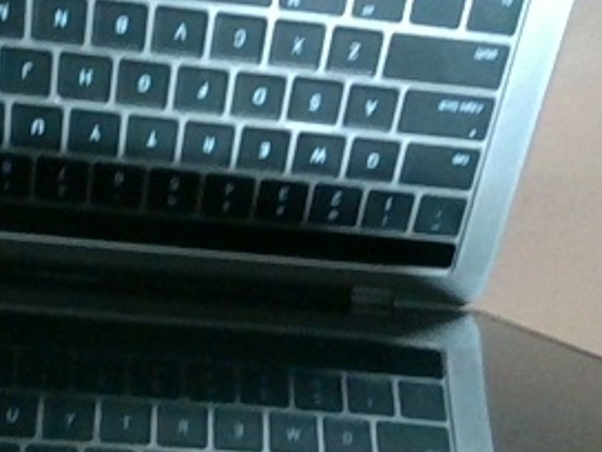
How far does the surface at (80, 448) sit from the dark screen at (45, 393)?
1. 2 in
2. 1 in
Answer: 2. 1 in
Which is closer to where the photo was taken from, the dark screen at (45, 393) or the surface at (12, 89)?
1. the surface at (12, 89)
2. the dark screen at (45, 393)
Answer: 2. the dark screen at (45, 393)
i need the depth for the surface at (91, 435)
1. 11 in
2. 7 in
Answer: 2. 7 in
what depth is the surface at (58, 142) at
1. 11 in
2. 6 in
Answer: 1. 11 in
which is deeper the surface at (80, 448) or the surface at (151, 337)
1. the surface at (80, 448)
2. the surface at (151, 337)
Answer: 2. the surface at (151, 337)
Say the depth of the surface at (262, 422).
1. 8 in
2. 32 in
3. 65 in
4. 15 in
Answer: 1. 8 in
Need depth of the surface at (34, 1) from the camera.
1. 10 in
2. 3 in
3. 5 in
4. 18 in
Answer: 1. 10 in
